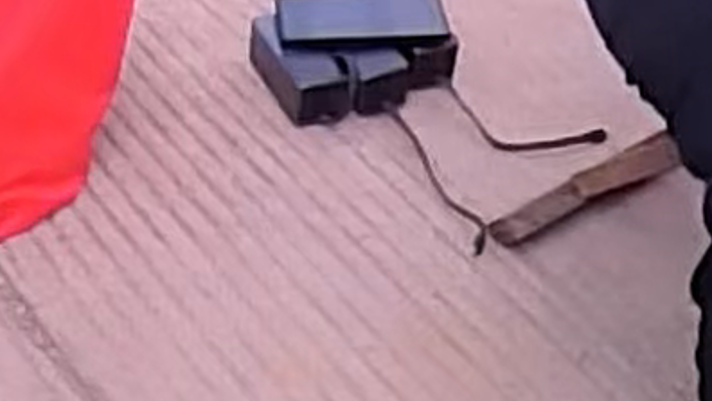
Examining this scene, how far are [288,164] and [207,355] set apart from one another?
0.871ft

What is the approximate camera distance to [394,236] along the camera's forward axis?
1.25 meters

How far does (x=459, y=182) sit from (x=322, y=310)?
0.21 m

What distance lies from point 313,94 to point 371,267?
0.697 ft

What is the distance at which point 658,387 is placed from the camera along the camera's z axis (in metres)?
1.15

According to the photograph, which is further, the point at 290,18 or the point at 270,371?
the point at 290,18

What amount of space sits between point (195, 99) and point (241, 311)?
0.30m

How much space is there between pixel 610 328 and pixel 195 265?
35.4 cm

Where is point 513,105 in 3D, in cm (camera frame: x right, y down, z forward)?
(15.7, -9.6, 143.0)

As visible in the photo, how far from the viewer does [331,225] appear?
4.127ft

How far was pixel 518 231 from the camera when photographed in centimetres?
126.6

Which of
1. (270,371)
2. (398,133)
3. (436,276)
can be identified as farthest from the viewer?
(398,133)

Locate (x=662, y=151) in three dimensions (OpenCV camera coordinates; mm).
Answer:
(280, -45, 1324)

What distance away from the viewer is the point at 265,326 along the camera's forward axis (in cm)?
115.4

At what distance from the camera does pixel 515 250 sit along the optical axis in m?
1.25

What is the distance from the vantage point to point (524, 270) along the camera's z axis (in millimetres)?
1239

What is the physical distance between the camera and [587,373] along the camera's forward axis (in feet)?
3.80

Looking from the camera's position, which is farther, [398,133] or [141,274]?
[398,133]

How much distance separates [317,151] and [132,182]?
0.18 m

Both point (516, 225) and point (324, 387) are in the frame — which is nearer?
point (324, 387)

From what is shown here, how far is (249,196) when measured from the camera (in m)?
1.27

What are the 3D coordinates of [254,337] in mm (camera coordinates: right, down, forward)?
(-84, 113, 1140)

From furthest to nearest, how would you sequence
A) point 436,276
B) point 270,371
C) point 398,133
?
1. point 398,133
2. point 436,276
3. point 270,371
